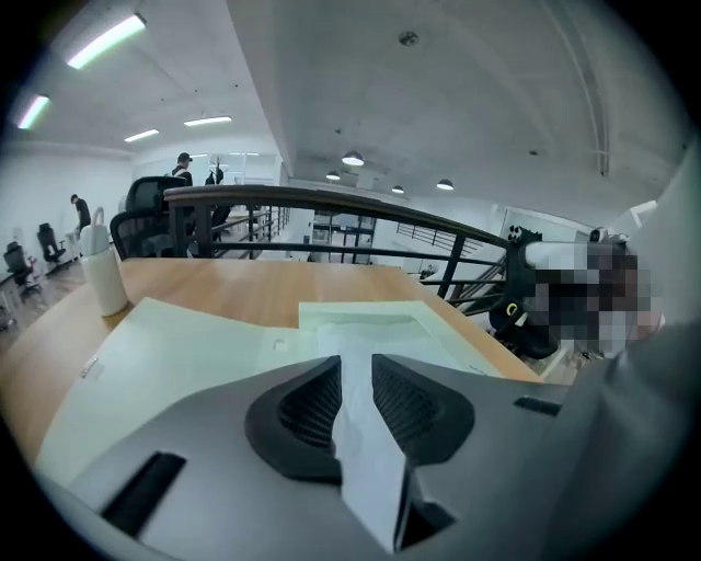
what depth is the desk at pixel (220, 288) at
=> 0.341 m
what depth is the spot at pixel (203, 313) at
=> 0.219 m
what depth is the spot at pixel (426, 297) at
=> 0.473 m
